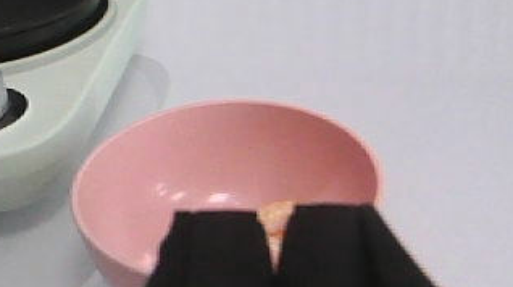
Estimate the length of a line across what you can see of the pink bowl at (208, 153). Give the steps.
Physical span ~ 12.9 cm
Opposite edges: (83, 231), (340, 127)
Span in the image = sqrt((340 - 83)**2 + (231 - 127)**2) = 277 px
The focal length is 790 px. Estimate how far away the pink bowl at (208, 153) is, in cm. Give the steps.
Distance = focal length * physical span / span in the image = 790 * 12.9 / 277 = 36.8 cm
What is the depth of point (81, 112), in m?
0.404
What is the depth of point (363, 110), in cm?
50.7
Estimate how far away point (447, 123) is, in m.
0.490
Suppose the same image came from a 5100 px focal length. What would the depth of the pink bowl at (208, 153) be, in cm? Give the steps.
Distance = focal length * physical span / span in the image = 5100 * 12.9 / 277 = 237.5 cm
